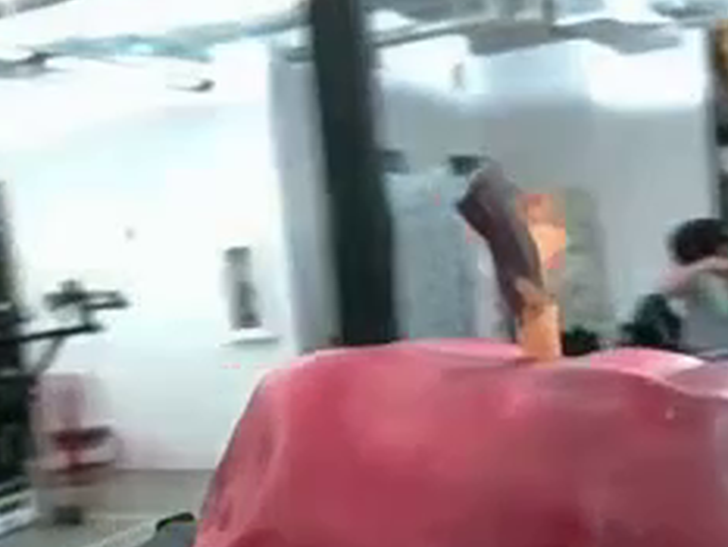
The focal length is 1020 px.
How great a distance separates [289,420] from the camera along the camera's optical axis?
0.082m

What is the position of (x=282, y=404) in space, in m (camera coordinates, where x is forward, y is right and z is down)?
(0.084, -0.007, 0.011)

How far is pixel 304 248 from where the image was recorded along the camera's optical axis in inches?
227.60

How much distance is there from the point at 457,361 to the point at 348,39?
613 millimetres

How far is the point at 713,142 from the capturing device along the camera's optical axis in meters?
5.318

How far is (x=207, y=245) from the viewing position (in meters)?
5.778

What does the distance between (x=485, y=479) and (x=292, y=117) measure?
576.3 cm

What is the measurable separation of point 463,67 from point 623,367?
5.683 meters

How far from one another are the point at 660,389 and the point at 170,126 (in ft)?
19.097

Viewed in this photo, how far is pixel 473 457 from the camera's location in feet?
0.244

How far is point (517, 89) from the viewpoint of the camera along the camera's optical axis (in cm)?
556.0

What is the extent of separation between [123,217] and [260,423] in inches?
231.11

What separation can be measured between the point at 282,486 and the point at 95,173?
5924mm

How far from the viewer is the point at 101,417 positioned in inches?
231.81

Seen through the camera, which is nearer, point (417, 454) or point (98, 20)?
point (417, 454)

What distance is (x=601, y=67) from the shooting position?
5.451 meters

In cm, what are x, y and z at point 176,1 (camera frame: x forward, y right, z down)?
(542.9, -93.0, -136.3)

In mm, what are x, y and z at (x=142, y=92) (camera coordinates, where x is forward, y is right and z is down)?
(5745, -1177, -961)

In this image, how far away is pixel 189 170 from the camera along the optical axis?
18.883 ft
